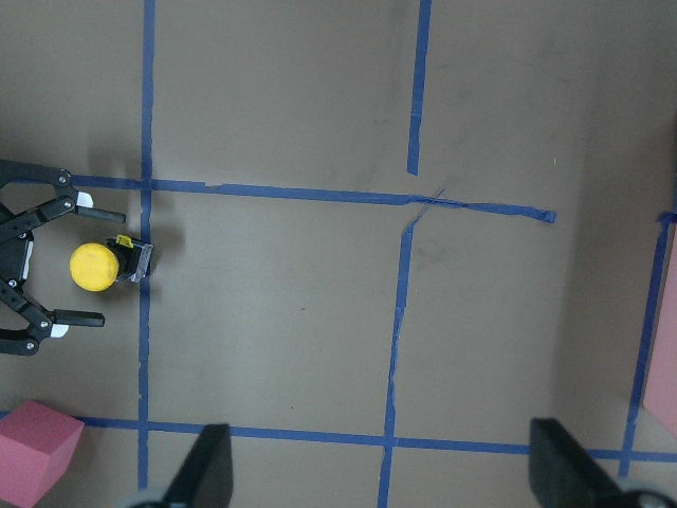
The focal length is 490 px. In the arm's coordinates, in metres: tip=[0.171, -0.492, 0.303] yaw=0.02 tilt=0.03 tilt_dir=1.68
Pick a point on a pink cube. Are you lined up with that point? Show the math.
Pink cube: pixel (38, 436)
Where the gripper would land: (357, 291)
Error right in the picture ≈ -0.292 m
Error up in the picture ≈ -0.122 m
Picture right, in the arm's axes = (cos(yaw), sin(yaw)) = (cos(0.02), sin(0.02)) = (1.000, 0.020)
Picture up, in the arm's axes = (-sin(yaw), cos(yaw)) = (-0.020, 1.000)
Move = error right × picture right + error up × picture up = -0.292 × (1.000, 0.020) + (-0.122) × (-0.020, 1.000) = (-0.290, -0.128) m
New position = tip + move = (0.171, -0.492) + (-0.290, -0.128) = (-0.119, -0.620) m
Distance to move = √((-0.290)² + (-0.128)²) = 0.317 m
Lined up (within 0.02 m)? 0.317 ≥ 0.02, so no
